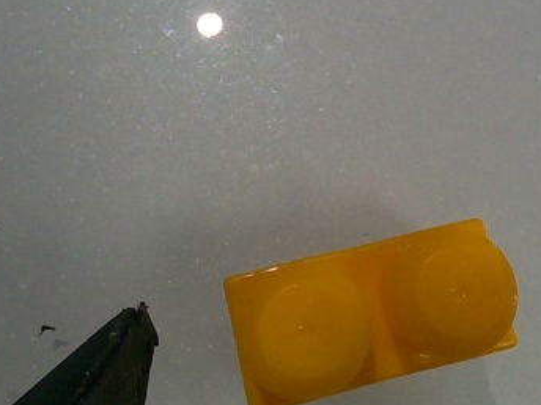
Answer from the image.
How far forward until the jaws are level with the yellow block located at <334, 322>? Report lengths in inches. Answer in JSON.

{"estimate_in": 0.5}

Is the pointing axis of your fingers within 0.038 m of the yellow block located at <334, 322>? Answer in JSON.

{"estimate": true}

